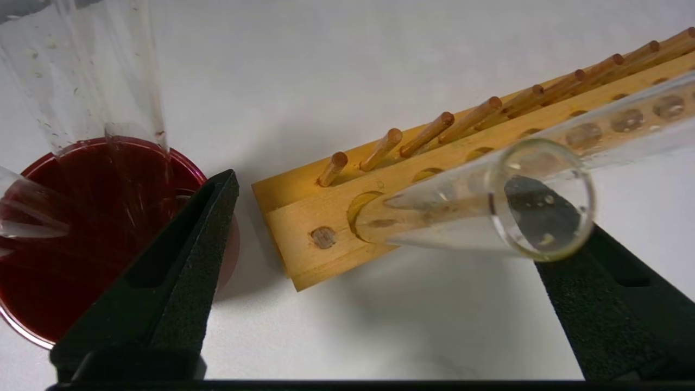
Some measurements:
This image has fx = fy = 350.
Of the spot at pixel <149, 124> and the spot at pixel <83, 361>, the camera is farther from the spot at pixel <149, 124>.
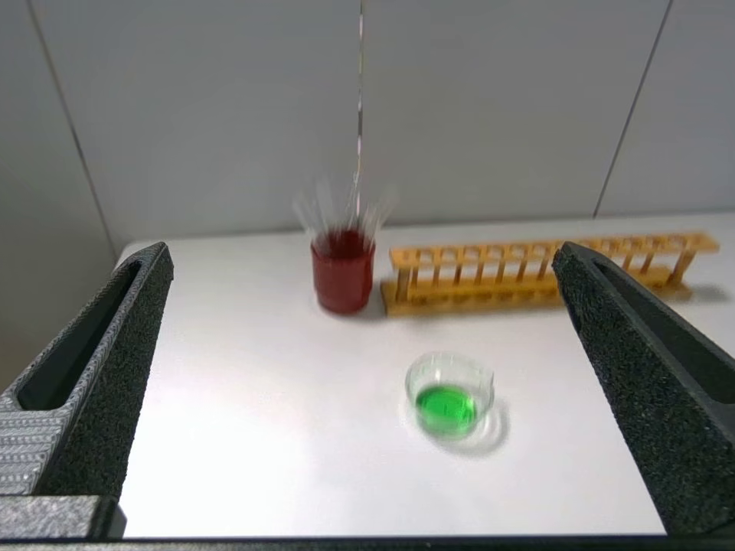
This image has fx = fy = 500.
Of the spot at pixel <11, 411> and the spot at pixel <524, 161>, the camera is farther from the spot at pixel <524, 161>.
